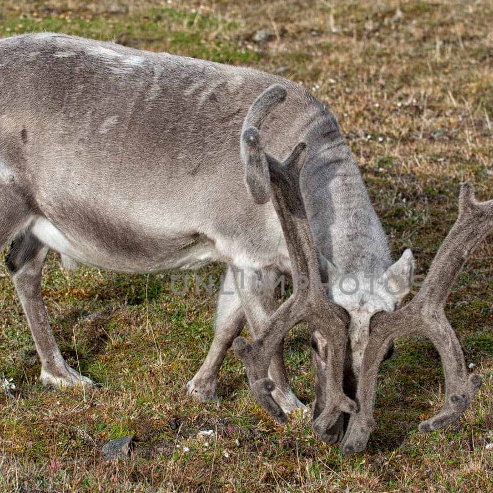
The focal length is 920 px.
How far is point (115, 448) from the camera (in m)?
5.762
